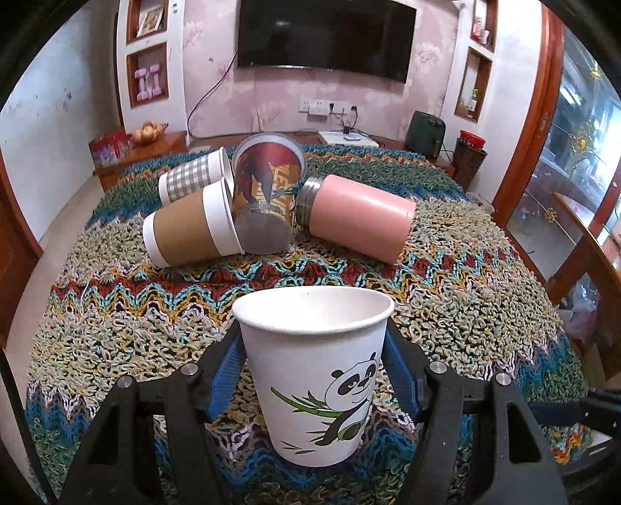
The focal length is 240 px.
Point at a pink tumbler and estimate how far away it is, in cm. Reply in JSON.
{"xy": [356, 216], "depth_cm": 19.9}
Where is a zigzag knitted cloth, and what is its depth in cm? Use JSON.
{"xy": [117, 316], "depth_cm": 15.9}
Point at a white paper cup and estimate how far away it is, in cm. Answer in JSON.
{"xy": [313, 342], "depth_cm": 7.3}
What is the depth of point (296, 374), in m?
0.076
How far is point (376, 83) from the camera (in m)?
1.215
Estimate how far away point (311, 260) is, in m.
0.216
